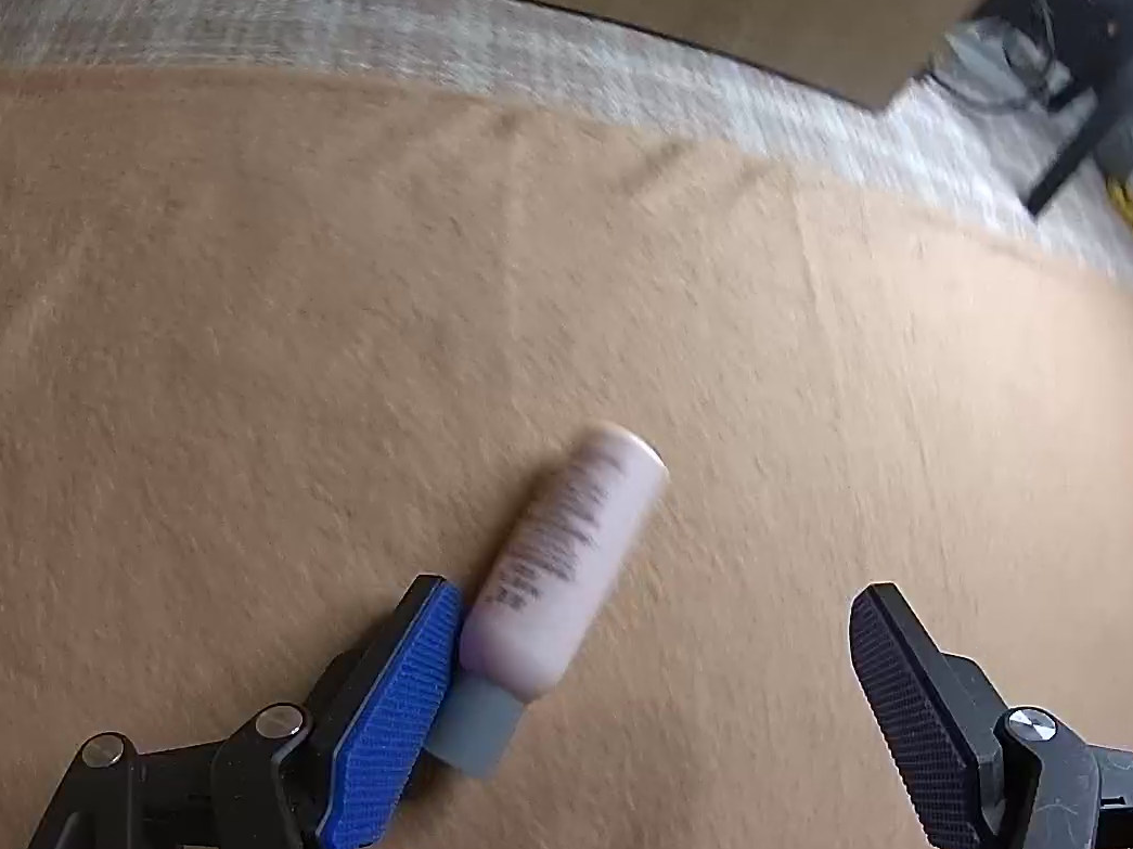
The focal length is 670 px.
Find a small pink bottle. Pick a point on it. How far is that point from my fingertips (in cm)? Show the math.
Where the fingertips would meet: pixel (657, 580), depth ≈ 13.1 cm
Small pink bottle: pixel (571, 553), depth ≈ 11.3 cm
Ahead = object depth − fingertip depth = 11.3 − 13.1 = -1.8 cm
Right of the fingertips ≈ -1.5 cm
Down from the fingertips ≈ -0.9 cm
Distance = √(ahead² + right² + down²) = √((-1.8)² + (-1.5)² + (-0.9)²) = 2.5 cm
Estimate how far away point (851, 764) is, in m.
0.139
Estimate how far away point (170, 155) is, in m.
0.114
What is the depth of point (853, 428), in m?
0.176
